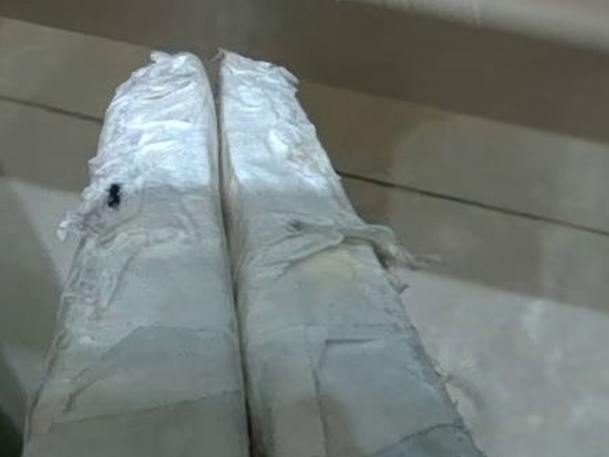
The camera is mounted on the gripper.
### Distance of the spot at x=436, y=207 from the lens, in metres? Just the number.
0.683

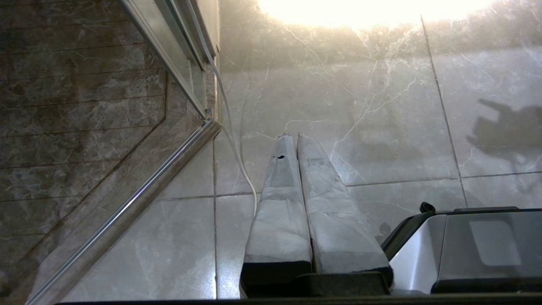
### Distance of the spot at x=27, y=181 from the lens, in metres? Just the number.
0.631

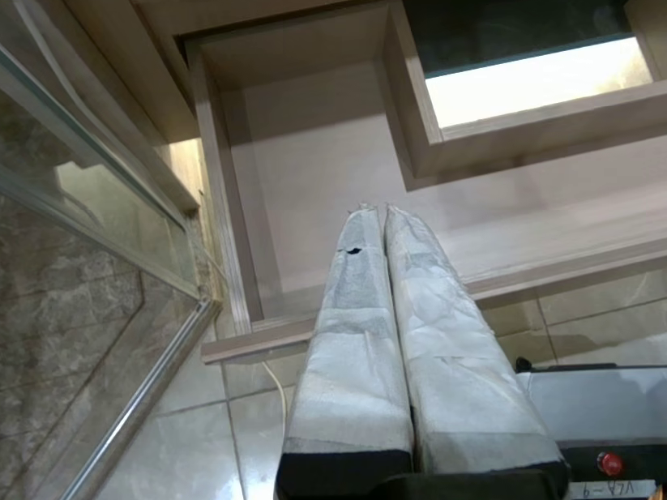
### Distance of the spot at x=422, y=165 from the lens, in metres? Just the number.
0.689

